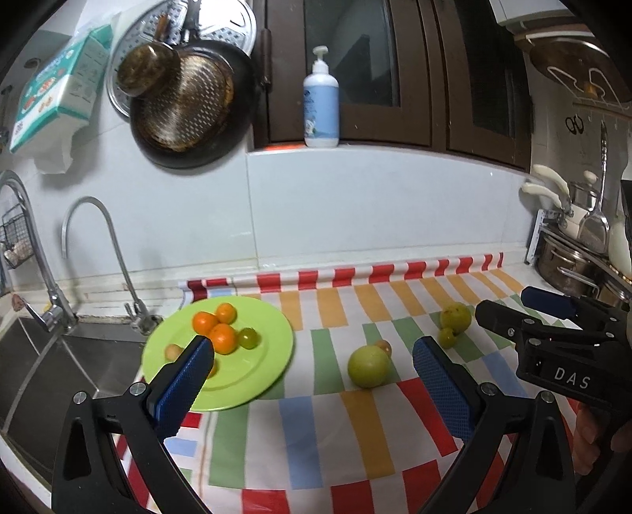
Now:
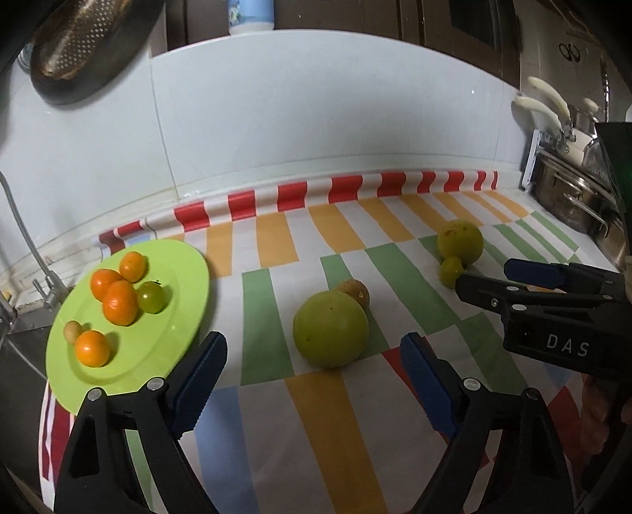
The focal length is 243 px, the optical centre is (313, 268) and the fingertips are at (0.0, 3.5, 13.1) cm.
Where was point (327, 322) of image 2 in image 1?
[367, 362]
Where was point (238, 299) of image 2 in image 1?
[309, 346]
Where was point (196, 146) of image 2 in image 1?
[278, 231]
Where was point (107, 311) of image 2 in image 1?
[214, 343]
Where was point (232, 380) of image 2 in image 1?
[307, 392]
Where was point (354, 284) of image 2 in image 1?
[383, 343]
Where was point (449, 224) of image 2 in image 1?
[448, 306]
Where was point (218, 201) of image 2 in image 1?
[291, 275]
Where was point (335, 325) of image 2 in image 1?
[371, 364]
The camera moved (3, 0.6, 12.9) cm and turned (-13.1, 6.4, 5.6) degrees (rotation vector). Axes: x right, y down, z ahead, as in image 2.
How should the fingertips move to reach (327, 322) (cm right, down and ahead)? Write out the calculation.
In image 1: (367, 362)
Lens distortion: too large to triangulate
Estimated depth ≈ 13.5 cm
Right of the camera = (x - centre x) * depth / focal length = (327 - 313) * 13.5 / 243 = 0.8 cm
Down from the camera = (y - centre y) * depth / focal length = (322 - 268) * 13.5 / 243 = 3.0 cm
From the fingertips = (right, down, depth) - fingertips = (0.8, 3.0, 13.5) - (0.0, 3.5, 13.1) = (0.8, -0.5, 0.4) cm
Would closing now pinch that exact spot? maybe
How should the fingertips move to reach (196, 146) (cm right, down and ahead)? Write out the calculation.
In image 1: (278, 231)
Lens distortion: too large to triangulate
Estimated depth ≈ 25.1 cm
Right of the camera ≈ -14.7 cm
Down from the camera ≈ -15.4 cm
From the fingertips = (right, down, depth) - fingertips = (-14.7, -15.4, 25.1) - (0.0, 3.5, 13.1) = (-14.7, -18.9, 12.0) cm
Would closing now pinch that exact spot? no
